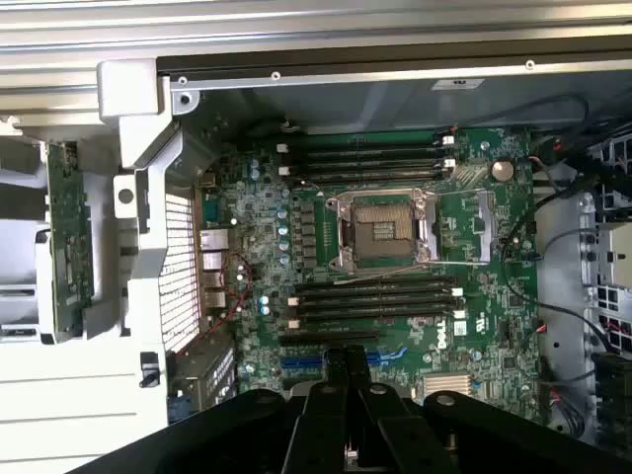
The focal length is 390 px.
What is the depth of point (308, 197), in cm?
35.8
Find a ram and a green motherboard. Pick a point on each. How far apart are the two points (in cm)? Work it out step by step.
Ram: pixel (68, 237), depth ~ 31.7 cm
Green motherboard: pixel (248, 295), depth ~ 36.0 cm
Offset in the image plane ~ 15.1 cm
Depth offset = 36.0 - 31.7 = 4.3 cm
Distance = sqrt(offset in the image plane**2 + depth offset**2) = sqrt(15.1**2 + 4.3**2) = 15.7 cm
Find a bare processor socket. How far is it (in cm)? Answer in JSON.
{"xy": [384, 228], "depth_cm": 35.7}
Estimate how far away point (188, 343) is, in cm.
29.4
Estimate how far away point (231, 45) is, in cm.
36.9
